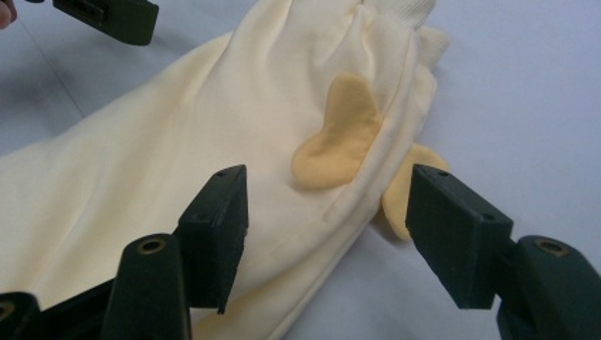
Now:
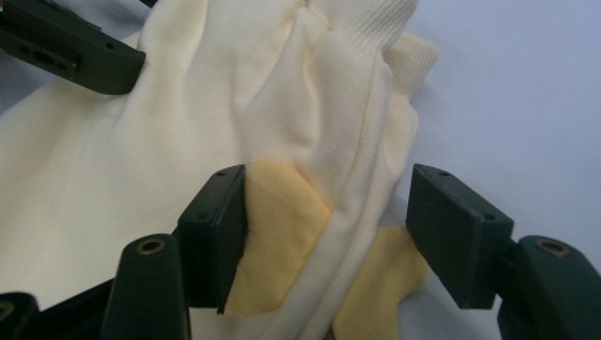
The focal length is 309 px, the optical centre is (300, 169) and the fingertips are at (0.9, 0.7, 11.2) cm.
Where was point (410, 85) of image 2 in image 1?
[430, 61]
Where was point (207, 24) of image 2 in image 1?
[289, 17]
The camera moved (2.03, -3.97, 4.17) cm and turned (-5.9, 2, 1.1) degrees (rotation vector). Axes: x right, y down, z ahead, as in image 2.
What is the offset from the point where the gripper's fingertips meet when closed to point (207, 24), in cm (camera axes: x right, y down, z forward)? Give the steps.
In image 1: (289, 17)
Lens distortion: small
Corrected for the turn = (289, 17) rotated by (5.9, -2, -1.1) degrees = (274, -25)
Shift in x = 274 − 207 = 67 px
Pixels from centre = 274 − 300 = -26 px
Depth = (focal length × move right − pixels from centre × move ahead) ÷ shift = (309 × 2.03 − (-26) × 4.17) ÷ 67 = (627.27 − (-108.42)) ÷ 67 = 735.69 ÷ 67 = 11.0 cm
Right of the camera = (x − centre x) × depth ÷ focal length = (207 − 300) × 11.0 ÷ 309 = -3.3 cm
Down from the camera = (y − centre y) × depth ÷ focal length = (24 − 169) × 11.0 ÷ 309 = -5.2 cm
Offset = (right, down, depth) − fingertips = (-3.3, -5.2, 11.0) − (0.9, 0.7, 11.2) = (-4.2, -5.9, -0.2) cm
Would the fingertips close on that exact spot? no
